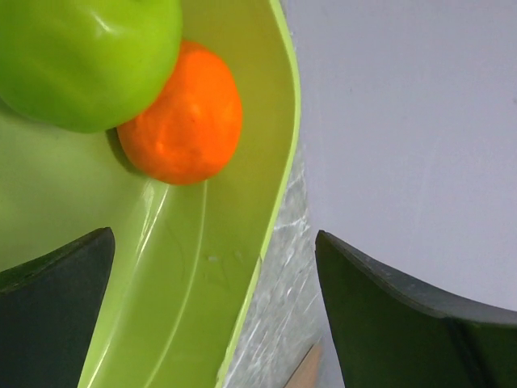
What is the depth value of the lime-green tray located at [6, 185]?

Roughly 6.4 inches.

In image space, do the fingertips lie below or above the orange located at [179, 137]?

Below.

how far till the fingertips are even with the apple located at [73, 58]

Roughly 1.1 inches.

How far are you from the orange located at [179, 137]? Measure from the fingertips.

Roughly 2.5 inches.

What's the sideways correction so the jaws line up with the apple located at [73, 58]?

1.8 inches to the left.

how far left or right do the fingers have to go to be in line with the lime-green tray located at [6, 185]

3.8 inches to the left.

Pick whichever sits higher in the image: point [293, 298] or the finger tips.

The finger tips.

